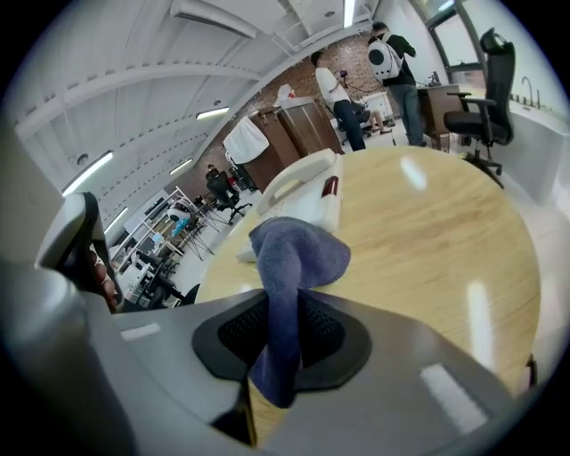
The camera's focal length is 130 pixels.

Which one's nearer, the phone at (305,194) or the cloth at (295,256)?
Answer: The cloth
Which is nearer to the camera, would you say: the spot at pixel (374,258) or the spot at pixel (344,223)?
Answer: The spot at pixel (374,258)
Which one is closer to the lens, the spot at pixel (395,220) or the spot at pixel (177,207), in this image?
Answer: The spot at pixel (395,220)
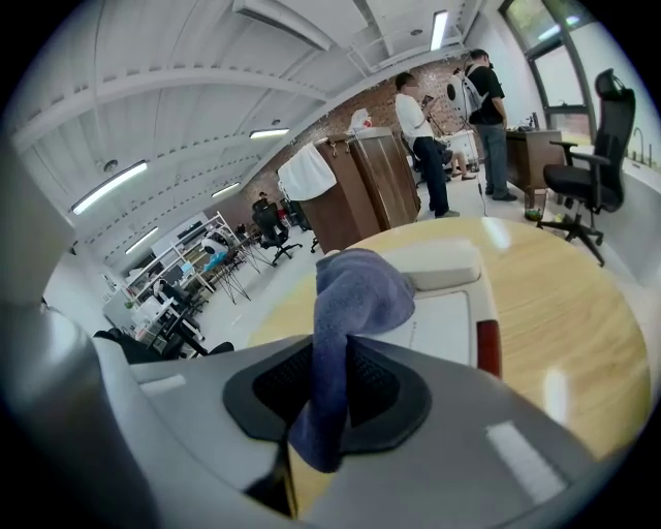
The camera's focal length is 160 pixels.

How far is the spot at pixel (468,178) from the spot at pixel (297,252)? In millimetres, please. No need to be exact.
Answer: Approx. 3270 millimetres
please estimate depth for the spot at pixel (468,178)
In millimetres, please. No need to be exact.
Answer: Approx. 1922 millimetres
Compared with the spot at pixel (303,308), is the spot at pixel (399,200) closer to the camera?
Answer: No
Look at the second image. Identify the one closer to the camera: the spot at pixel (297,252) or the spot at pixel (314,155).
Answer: The spot at pixel (314,155)
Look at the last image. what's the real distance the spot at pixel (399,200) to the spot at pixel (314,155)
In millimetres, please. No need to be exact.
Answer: Approx. 787 millimetres
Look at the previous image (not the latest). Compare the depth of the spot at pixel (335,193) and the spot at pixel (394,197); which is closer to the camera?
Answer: The spot at pixel (335,193)
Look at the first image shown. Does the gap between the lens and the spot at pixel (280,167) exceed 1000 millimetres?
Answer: No
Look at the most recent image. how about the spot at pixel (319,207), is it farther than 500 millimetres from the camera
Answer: Yes
